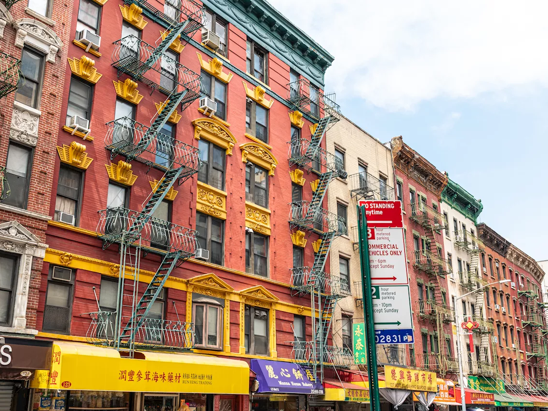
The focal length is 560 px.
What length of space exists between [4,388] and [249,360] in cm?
1077

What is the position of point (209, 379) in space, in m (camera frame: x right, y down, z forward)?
(-2.17, 5.91, 18.91)

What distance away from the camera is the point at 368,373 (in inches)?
304

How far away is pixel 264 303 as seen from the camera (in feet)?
84.6

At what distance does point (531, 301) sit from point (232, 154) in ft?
176

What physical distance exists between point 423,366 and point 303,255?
582 inches

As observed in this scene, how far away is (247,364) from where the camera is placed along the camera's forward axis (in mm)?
23140

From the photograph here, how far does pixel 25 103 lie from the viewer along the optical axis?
18.0 metres

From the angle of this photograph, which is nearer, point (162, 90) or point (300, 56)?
point (162, 90)

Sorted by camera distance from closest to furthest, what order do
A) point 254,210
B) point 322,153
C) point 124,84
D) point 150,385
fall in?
1. point 150,385
2. point 124,84
3. point 254,210
4. point 322,153

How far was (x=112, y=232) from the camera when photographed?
1925 cm

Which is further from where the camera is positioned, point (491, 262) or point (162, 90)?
point (491, 262)

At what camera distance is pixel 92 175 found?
773 inches

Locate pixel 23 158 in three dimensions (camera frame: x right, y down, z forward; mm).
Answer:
(-7944, -1485, 17630)

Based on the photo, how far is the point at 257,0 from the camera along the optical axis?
29395 mm

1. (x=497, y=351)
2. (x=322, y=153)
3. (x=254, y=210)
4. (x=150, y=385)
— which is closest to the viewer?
(x=150, y=385)

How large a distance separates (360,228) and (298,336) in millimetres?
20082

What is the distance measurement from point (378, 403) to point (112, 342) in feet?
41.9

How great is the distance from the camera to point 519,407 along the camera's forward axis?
55322 mm

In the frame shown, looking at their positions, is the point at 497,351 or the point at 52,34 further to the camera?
the point at 497,351

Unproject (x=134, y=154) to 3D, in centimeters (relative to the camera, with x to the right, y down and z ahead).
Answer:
(-519, -190, 2076)

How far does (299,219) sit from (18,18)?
51.7 feet

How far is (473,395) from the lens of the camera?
1544 inches
